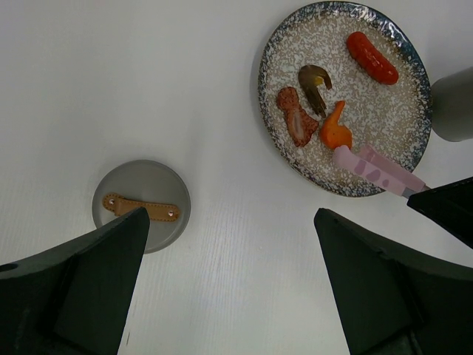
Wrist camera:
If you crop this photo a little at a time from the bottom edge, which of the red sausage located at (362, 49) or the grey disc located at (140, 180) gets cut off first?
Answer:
the grey disc
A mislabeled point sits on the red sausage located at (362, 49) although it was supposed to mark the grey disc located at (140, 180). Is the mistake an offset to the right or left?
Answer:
right
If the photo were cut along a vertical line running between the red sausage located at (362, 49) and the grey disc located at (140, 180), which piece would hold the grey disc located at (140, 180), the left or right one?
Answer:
left
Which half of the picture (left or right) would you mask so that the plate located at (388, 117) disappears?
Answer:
right
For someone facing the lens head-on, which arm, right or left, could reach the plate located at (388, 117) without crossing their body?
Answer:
left
